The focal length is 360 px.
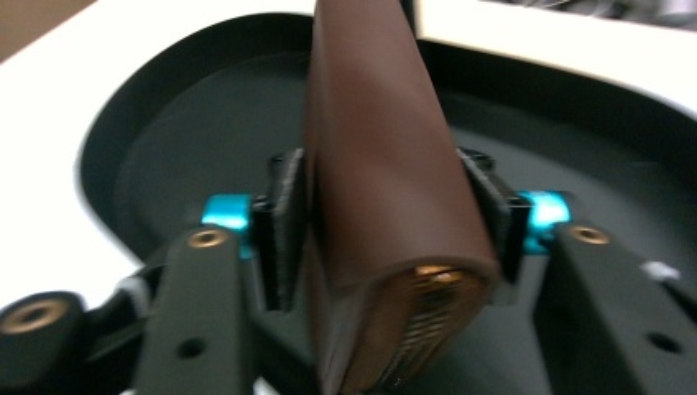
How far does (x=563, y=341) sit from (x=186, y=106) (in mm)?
223

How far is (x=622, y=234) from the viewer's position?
12.6 cm

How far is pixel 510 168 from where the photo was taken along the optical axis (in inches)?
5.78

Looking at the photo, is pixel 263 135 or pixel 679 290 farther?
pixel 263 135

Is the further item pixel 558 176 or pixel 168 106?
pixel 168 106

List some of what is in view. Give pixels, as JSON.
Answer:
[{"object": "brown leather pouch", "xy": [387, 165]}]

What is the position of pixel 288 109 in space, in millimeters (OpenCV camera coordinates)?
(-32, -49, 198)

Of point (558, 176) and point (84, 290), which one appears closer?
point (558, 176)

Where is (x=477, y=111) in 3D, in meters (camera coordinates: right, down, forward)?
(0.060, -0.040, 0.163)

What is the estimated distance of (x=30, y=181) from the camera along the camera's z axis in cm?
21.7

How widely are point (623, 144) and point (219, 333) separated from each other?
15.5 centimetres

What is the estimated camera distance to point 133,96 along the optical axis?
8.16 inches

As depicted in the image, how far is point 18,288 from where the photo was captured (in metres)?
0.170

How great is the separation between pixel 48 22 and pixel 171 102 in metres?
0.253

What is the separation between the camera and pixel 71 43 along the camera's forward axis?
325mm

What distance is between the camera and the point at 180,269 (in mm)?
66

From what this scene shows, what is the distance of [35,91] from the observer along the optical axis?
28.4cm

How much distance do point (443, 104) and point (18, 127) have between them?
0.972ft
